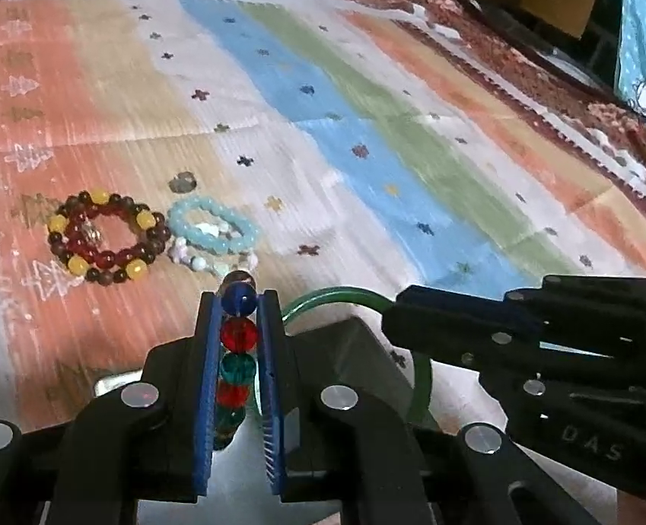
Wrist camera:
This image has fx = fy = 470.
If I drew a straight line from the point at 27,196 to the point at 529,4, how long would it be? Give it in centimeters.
122.2 cm.
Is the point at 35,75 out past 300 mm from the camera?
Yes.
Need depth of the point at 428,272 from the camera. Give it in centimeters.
39.7 cm.
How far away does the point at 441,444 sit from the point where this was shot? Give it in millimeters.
77 mm.
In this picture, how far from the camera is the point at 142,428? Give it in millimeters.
71 mm.
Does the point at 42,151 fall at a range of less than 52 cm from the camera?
Yes.
